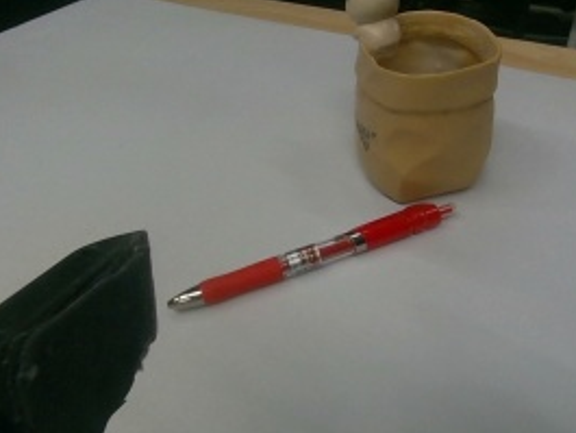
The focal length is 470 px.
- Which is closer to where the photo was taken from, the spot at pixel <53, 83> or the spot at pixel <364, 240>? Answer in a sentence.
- Weighing the spot at pixel <53, 83> against the spot at pixel <364, 240> for camera distance, the nearer is the spot at pixel <364, 240>.
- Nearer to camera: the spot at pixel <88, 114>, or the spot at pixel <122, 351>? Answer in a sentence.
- Between the spot at pixel <122, 351> and the spot at pixel <88, 114>, the nearer to the camera turns out to be the spot at pixel <122, 351>.
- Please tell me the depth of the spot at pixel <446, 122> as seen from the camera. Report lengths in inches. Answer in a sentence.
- As far as I can tell, the spot at pixel <446, 122> is 8.6 inches from the camera.
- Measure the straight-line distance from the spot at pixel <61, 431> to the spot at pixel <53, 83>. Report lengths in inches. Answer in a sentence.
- The actual distance between the spot at pixel <61, 431> and the spot at pixel <53, 83> is close to 17.3 inches.
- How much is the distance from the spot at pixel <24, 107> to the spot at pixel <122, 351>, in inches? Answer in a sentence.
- The distance of the spot at pixel <24, 107> from the spot at pixel <122, 351> is about 15.7 inches.
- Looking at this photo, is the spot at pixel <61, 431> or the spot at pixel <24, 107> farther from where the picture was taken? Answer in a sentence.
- Between the spot at pixel <61, 431> and the spot at pixel <24, 107>, the object deeper in the scene is the spot at pixel <24, 107>.
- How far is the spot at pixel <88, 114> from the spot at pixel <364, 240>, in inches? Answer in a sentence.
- The 3D distance between the spot at pixel <88, 114> and the spot at pixel <364, 240> comes to 10.4 inches.
